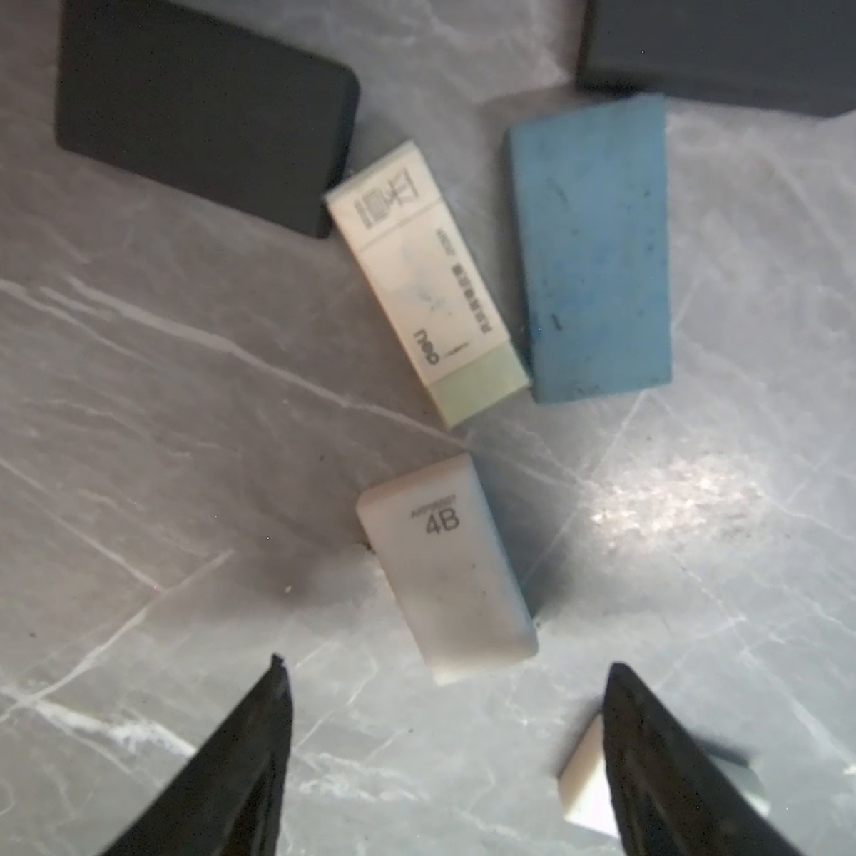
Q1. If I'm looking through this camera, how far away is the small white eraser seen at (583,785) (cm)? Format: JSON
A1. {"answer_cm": 11.4}

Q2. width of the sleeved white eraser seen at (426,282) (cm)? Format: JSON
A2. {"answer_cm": 1.7}

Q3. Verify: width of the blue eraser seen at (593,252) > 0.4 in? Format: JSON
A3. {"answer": true}

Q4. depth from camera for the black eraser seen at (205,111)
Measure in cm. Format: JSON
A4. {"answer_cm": 7.6}

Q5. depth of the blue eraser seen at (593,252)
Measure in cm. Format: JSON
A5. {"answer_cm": 8.0}

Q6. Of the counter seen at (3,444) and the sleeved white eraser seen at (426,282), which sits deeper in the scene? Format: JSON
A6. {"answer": "counter"}

